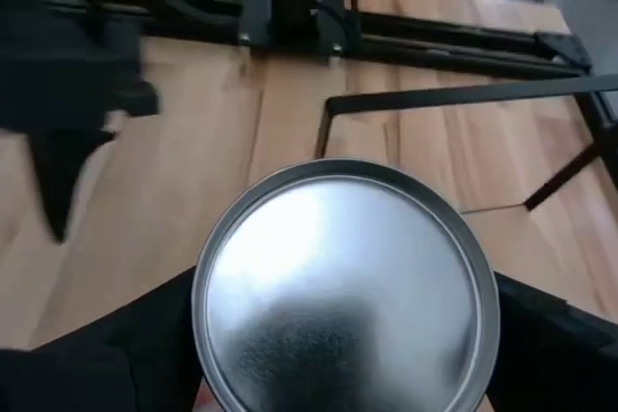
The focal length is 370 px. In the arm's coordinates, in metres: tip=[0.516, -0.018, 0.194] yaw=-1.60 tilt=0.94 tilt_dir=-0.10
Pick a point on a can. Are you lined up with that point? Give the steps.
Can: pixel (345, 301)
Spot straight below the gripper: (338, 271)
Offset right in the picture ≈ -0.003 m
Offset up in the picture ≈ -0.015 m
Picture right, in the arm's axes = (cos(yaw), sin(yaw)) = (cos(-1.60), sin(-1.60)) = (-0.029, -1.000)
Picture up, in the arm's axes = (-sin(yaw), cos(yaw)) = (1.000, -0.029)
Move = offset right × picture right + offset up × picture up = -0.003 × (-0.029, -1.000) + (-0.015) × (1.000, -0.029) = (-0.015, 0.003) m
Target = tip + move = (0.516, -0.018) + (-0.015, 0.003) = (0.501, -0.015) m
Length of the move = √((-0.015)² + 0.003²) = 0.015 m
Lined up (within 0.02 m)? 0.015 < 0.02, so yes
